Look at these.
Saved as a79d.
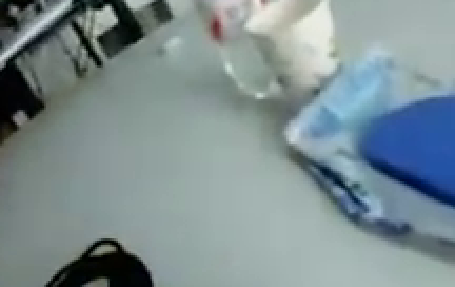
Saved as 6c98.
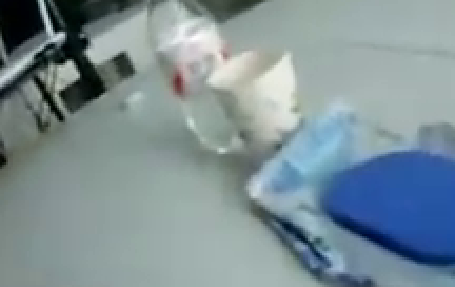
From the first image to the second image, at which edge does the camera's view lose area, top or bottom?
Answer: Bottom
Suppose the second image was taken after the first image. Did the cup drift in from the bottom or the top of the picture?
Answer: The top
